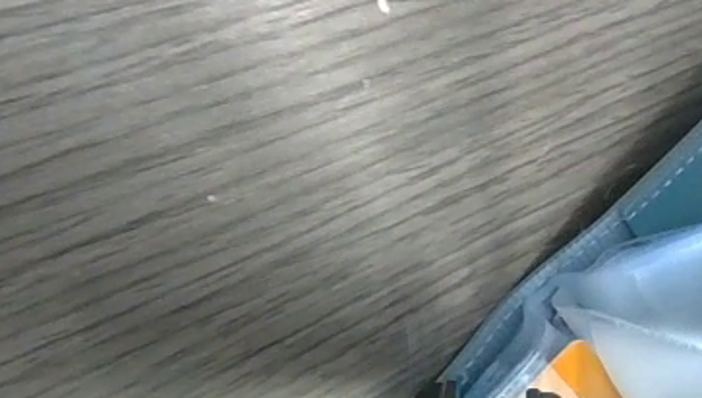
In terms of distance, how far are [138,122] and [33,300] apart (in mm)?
24

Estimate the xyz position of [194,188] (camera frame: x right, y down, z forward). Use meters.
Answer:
(-0.019, -0.001, 0.109)

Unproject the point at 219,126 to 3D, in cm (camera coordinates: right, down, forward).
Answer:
(-1.5, -0.8, 10.7)

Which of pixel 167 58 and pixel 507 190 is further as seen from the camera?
pixel 507 190

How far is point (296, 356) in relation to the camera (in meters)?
0.132

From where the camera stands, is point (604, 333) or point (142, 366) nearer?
point (142, 366)

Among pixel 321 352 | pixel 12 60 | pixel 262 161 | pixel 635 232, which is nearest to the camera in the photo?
pixel 12 60

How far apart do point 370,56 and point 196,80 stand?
0.024 meters

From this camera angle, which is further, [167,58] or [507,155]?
[507,155]

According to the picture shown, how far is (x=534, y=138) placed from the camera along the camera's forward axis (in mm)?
139

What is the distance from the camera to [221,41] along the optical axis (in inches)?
4.02

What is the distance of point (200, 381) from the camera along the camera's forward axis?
0.123 metres

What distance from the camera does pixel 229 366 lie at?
0.125 meters

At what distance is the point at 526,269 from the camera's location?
156mm

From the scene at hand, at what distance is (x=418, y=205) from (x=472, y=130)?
14 millimetres

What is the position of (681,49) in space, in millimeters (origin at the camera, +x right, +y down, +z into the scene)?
(61, -28, 151)

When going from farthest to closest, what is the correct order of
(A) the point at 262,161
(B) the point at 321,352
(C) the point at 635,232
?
(C) the point at 635,232 → (B) the point at 321,352 → (A) the point at 262,161

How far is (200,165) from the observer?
4.24 inches

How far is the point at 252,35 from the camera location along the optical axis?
0.340ft

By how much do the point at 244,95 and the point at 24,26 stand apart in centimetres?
2.5

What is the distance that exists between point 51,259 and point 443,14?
0.059 metres

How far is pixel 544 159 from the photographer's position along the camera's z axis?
143 millimetres
